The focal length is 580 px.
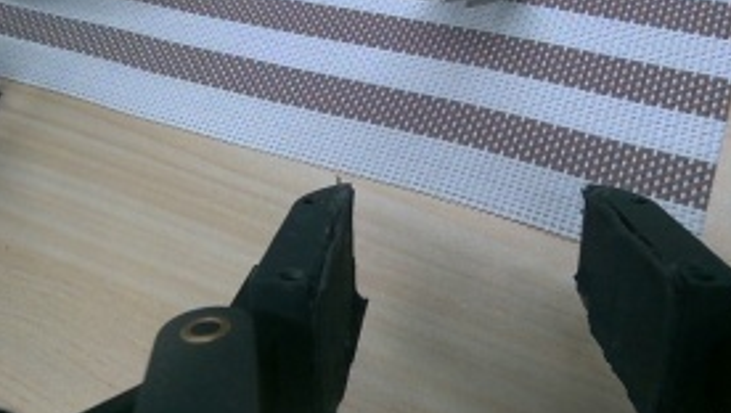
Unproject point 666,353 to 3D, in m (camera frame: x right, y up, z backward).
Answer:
(0.037, -0.018, -0.068)

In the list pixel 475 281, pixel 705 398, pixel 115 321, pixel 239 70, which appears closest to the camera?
pixel 705 398

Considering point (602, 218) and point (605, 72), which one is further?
point (605, 72)

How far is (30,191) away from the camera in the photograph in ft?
0.549

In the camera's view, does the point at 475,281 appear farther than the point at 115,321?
No

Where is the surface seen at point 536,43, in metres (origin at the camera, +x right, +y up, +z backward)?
(0.044, 0.042, -0.142)

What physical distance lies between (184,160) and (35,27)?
0.278 ft

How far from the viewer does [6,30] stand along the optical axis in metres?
0.199

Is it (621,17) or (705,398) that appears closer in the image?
(705,398)

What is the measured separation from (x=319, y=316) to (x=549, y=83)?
93 millimetres

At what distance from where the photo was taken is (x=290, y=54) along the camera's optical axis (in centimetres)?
16.2

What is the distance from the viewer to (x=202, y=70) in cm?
16.8

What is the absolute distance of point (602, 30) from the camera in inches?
5.46

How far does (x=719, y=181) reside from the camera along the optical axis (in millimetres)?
117

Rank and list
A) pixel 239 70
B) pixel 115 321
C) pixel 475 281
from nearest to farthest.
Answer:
pixel 475 281 < pixel 115 321 < pixel 239 70

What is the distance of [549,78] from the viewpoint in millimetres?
137

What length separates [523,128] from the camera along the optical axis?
134mm

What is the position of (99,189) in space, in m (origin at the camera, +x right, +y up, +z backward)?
(-0.071, 0.005, -0.161)

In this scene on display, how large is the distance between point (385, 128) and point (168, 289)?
6.5 cm

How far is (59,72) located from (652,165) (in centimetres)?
17.2

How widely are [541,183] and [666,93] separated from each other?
0.037 m

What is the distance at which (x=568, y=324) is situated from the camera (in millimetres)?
114

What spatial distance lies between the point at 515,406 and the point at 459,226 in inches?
1.56
